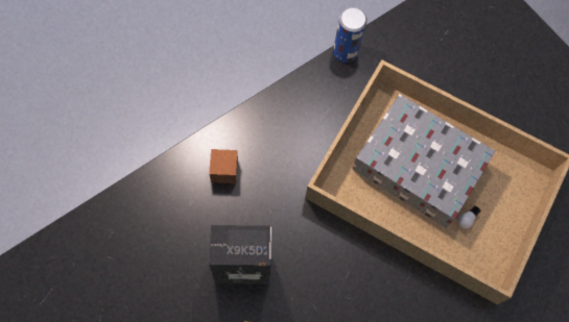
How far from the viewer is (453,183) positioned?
1330mm

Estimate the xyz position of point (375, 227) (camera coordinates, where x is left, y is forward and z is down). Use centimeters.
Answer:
(-16.4, 131.2, 12.1)

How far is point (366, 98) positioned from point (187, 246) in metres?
0.461

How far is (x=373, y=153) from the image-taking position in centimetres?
134.4

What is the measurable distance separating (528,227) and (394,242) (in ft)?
0.862

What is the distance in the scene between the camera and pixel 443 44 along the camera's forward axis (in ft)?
4.942

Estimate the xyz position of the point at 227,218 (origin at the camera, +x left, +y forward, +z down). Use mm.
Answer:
(108, 1361, 108)

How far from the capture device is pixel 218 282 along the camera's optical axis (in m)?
1.311

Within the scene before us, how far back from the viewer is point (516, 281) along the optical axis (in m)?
1.264

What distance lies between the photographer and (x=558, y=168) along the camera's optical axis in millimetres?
1389

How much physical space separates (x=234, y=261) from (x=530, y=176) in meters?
0.623

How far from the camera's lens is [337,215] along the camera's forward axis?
136.5cm

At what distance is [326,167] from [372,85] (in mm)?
187

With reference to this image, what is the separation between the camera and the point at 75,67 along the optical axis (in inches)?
96.03

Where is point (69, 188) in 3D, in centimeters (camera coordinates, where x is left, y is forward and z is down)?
(68.6, 229.2, 8.7)

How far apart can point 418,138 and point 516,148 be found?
210mm

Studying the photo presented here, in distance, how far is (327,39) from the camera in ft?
8.239
